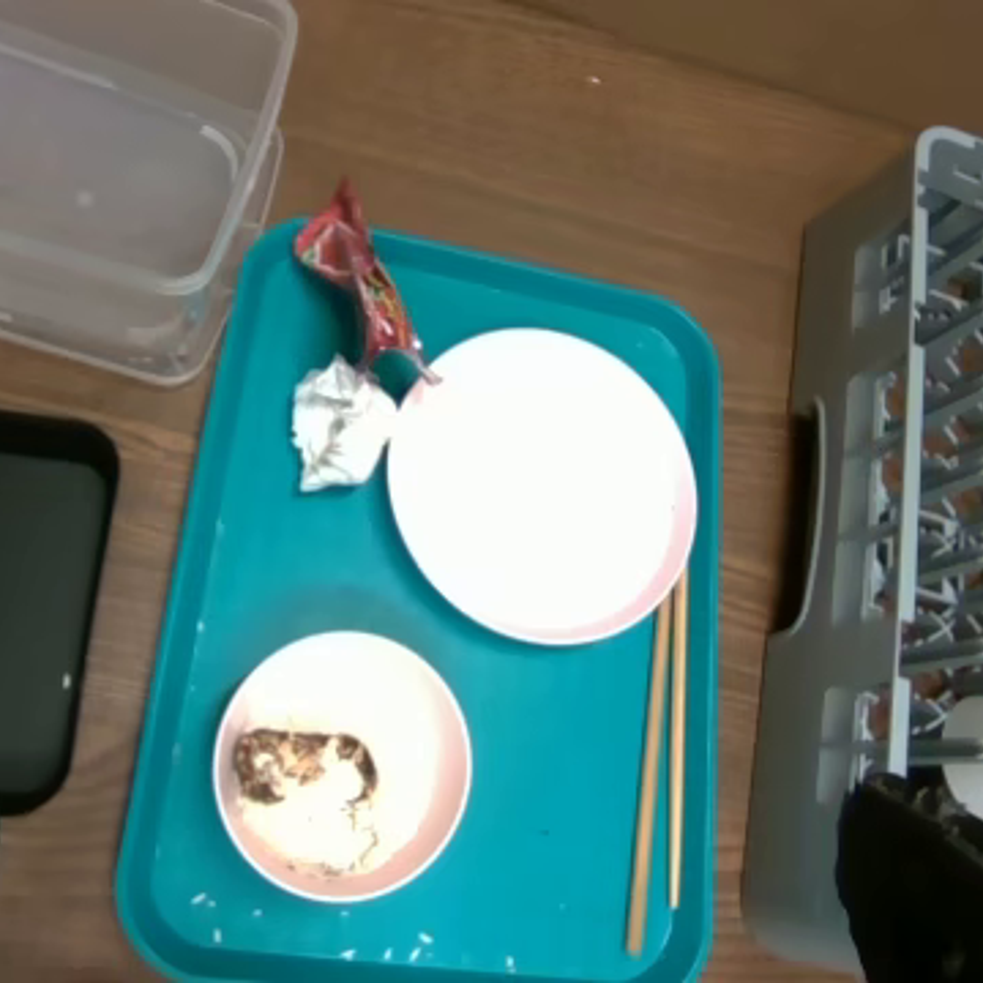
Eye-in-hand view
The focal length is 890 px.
Which side would I find the small bowl seen at (x=348, y=684) on relative to my fingers, left or right?

The small bowl seen at (x=348, y=684)? left.

Whether the plate seen at (x=542, y=481) is to the gripper's right.

yes

how much further forward from the gripper tips to the small bowl seen at (x=348, y=684)
No need to be exact.

29 cm or so.

